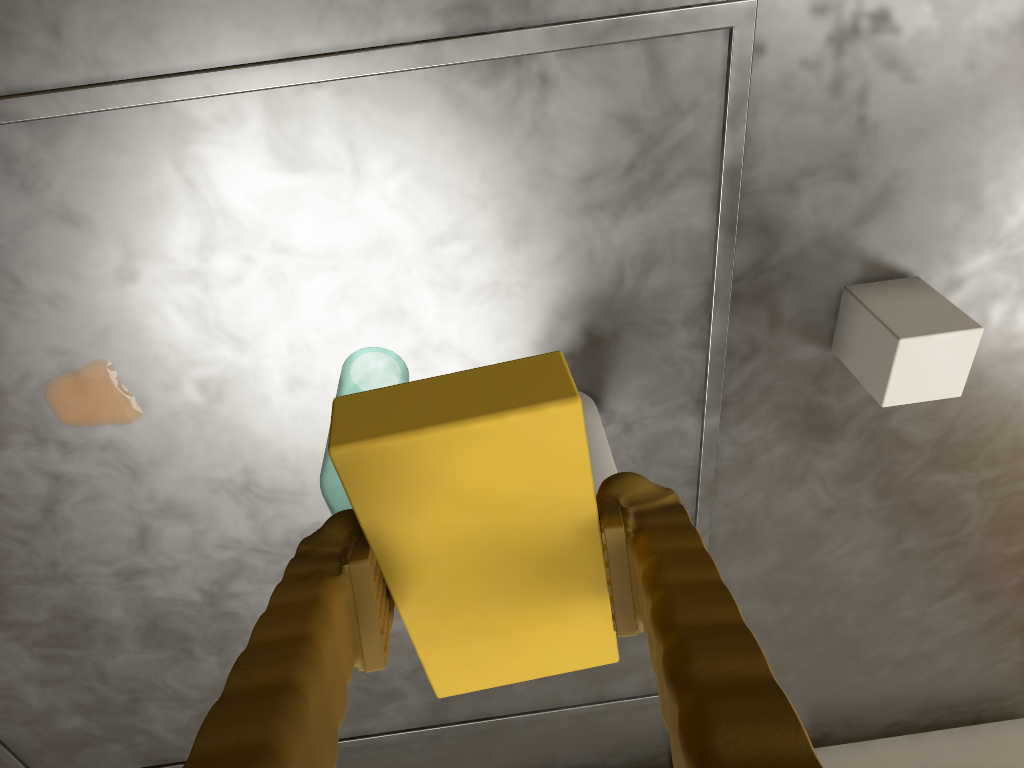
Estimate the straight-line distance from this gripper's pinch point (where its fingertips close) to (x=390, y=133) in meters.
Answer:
0.39

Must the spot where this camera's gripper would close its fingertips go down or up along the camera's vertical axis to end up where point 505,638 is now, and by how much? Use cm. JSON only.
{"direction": "down", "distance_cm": 2.8}

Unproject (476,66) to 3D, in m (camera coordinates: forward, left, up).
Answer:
(0.497, 0.026, 0.228)

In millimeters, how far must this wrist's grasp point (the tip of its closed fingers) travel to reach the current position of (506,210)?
388

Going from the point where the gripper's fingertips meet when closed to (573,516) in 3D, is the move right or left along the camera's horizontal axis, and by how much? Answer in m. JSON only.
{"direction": "right", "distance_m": 0.024}

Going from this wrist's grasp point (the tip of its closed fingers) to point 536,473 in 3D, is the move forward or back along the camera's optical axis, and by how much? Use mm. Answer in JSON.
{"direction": "back", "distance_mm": 39}

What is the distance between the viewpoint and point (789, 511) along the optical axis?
31.49 inches

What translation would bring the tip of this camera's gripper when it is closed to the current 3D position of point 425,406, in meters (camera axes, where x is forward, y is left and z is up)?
(-0.043, 0.017, 0.050)

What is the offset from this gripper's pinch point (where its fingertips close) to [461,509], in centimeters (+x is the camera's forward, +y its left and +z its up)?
(-3.4, 0.8, 2.1)

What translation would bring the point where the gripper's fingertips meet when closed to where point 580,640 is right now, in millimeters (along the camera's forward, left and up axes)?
(7, -29, -31)

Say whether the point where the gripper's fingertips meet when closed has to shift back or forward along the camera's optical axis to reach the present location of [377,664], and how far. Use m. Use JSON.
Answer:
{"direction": "back", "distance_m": 0.034}

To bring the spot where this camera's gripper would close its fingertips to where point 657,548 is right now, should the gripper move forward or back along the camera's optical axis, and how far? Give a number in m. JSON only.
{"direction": "back", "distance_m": 0.051}

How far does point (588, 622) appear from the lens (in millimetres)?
229

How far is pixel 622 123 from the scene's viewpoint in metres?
0.53

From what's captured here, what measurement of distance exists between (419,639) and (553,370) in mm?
103

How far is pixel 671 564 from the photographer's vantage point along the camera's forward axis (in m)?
0.16

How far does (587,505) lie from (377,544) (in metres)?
0.06

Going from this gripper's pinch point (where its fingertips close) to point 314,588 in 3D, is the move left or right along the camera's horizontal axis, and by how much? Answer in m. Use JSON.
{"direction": "left", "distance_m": 0.045}

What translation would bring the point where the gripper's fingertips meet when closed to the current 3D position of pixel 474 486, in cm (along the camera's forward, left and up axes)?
(-3.9, 0.4, 2.8)

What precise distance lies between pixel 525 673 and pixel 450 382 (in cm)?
11.6
